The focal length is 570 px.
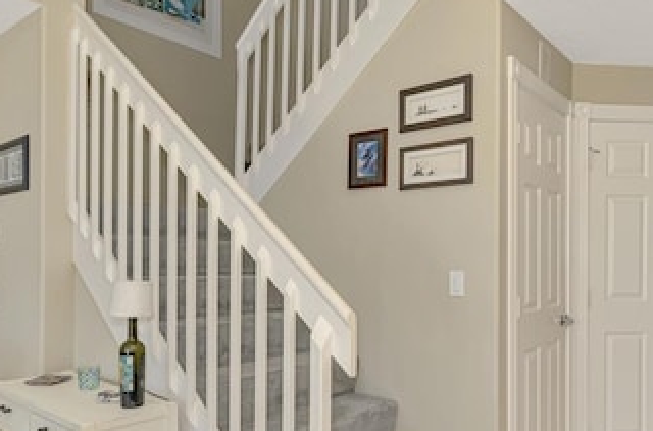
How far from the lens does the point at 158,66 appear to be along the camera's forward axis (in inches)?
152

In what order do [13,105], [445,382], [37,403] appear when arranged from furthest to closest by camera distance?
[13,105]
[445,382]
[37,403]

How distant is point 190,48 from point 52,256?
1.99 meters

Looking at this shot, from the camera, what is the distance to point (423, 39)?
2670 mm

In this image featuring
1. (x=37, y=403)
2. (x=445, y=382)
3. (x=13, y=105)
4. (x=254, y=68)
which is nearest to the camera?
(x=37, y=403)

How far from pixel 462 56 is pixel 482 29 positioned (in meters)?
0.13

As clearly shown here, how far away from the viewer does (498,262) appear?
7.67ft

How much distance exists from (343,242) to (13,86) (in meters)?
1.79

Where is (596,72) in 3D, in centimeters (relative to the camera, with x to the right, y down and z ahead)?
(152, -79, 318)

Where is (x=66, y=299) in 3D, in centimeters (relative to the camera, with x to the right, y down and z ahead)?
(-119, 40, 265)

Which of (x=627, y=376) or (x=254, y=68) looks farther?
(x=254, y=68)

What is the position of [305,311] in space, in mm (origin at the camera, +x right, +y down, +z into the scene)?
(-59, 281, 1616)

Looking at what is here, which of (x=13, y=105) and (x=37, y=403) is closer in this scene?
(x=37, y=403)

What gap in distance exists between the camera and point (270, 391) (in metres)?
2.34

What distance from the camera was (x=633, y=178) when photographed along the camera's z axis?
3.16 m

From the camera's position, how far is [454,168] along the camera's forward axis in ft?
8.18

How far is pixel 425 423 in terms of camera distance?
251 centimetres

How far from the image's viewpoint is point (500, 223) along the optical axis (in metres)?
2.36

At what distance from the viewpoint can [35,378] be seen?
2.37 meters

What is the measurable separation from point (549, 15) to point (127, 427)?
7.87ft

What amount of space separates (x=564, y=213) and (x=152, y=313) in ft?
7.17

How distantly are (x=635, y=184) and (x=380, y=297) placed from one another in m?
1.66
